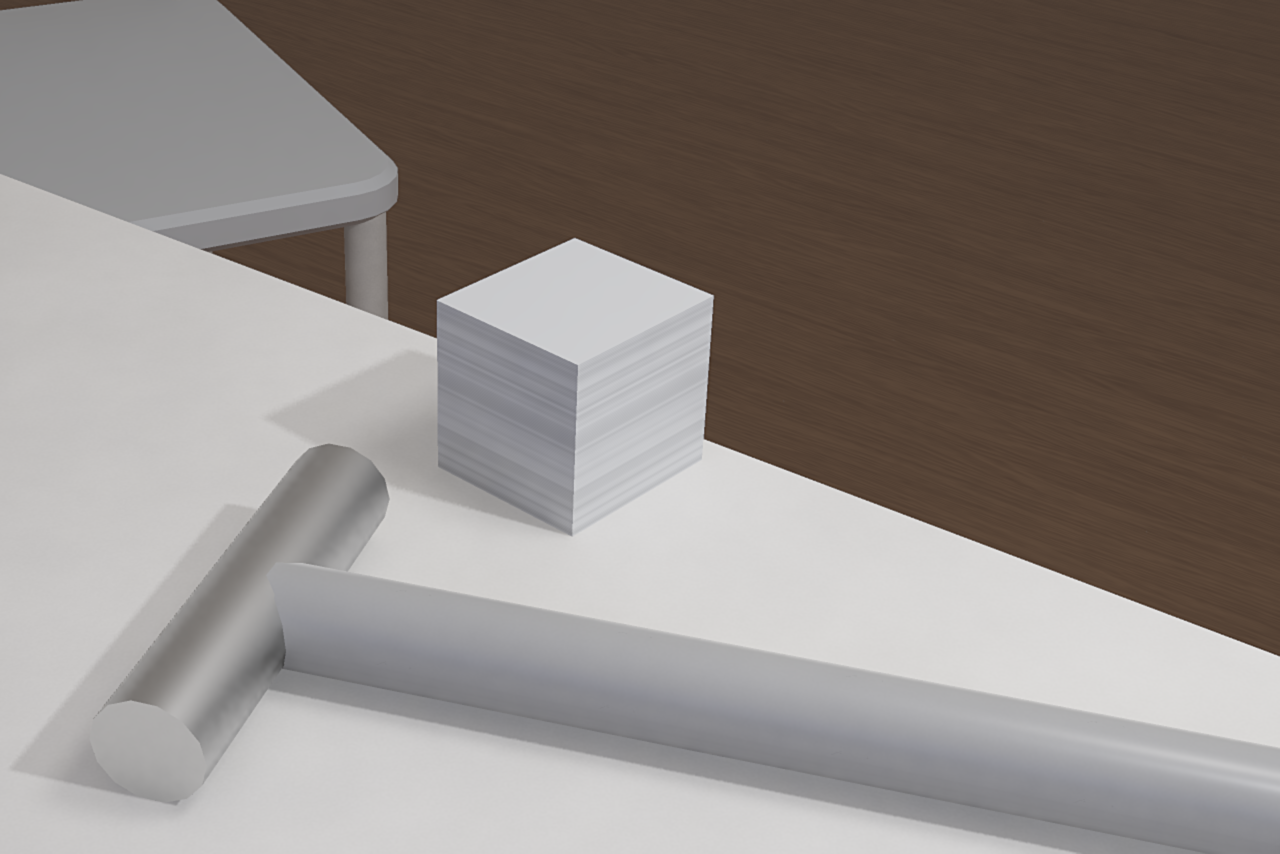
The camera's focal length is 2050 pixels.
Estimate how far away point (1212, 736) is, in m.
0.439
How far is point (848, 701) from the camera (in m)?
0.444
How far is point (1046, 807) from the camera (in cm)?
43.7
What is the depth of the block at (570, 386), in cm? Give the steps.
True span: about 7.3 cm
Opposite edges: (437, 378), (705, 396)
Apparent span = sqrt((705 - 437)^2 + (396 - 378)^2) = 269 px
Depth = focal length * true span / apparent span = 2050 * 7.3 / 269 = 55.6 cm
